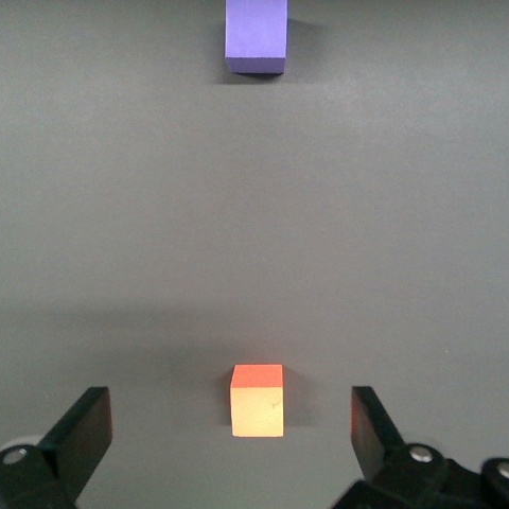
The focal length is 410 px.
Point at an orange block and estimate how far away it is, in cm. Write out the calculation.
Location: (257, 401)
Edge pixels: (256, 364), (256, 437)
Apparent size = 437 − 364 = 73 px
Physical size ≈ 8.5 cm
Depth = focal length × physical size / apparent size = 410 × 8.5 / 73 = 47.7 cm
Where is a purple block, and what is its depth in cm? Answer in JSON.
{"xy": [257, 36], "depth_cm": 40.4}
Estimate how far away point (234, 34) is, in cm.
40.4
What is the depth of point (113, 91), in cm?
47.8
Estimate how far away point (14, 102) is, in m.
0.49
